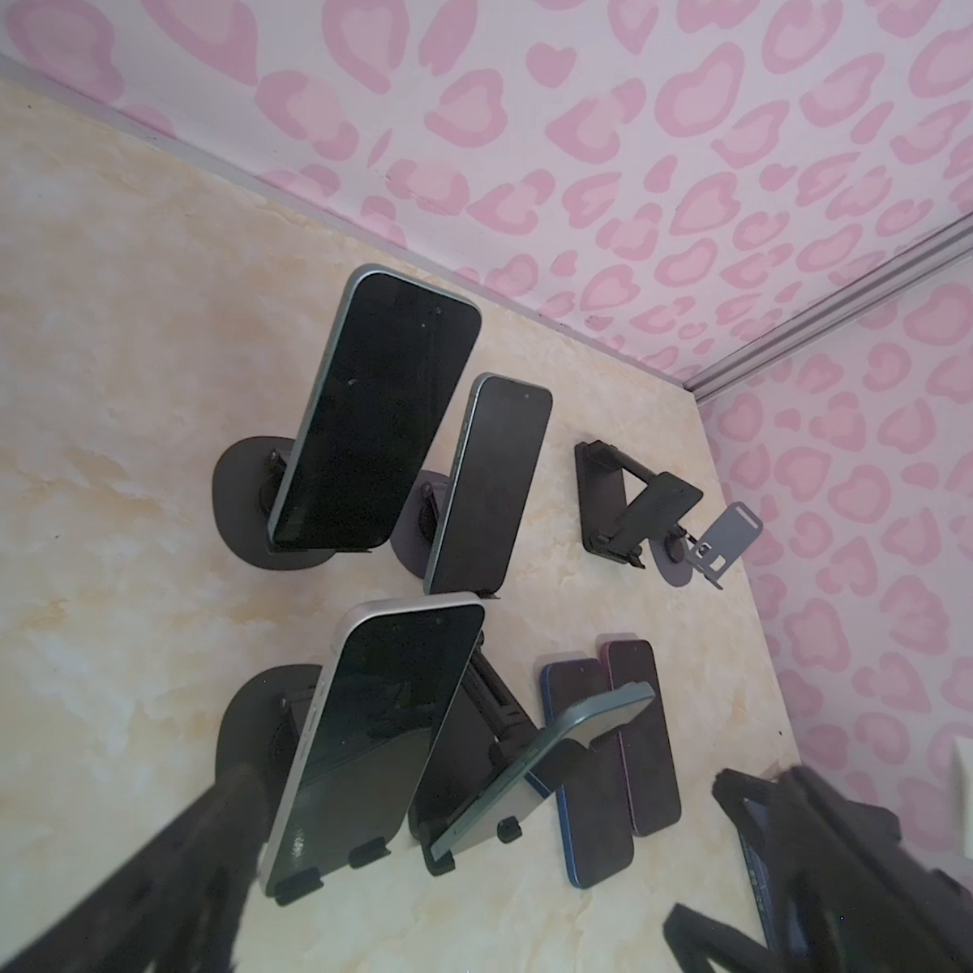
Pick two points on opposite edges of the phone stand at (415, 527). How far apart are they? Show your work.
Real size ~ 7.6 cm
Opposite edges: (404, 566), (432, 471)
Apparent size = sqrt((432 - 404)**2 + (566 - 471)**2) = 99 px
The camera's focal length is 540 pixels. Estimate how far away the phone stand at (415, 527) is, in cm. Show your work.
Distance from the camera = focal length * real size / apparent size = 540 * 7.6 / 99 = 41.5 cm
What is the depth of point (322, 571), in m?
0.34
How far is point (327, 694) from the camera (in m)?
0.21
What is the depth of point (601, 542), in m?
0.53
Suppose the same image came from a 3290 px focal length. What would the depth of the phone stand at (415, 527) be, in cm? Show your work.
Distance from the camera = focal length * real size / apparent size = 3290 * 7.6 / 99 = 252.6 cm
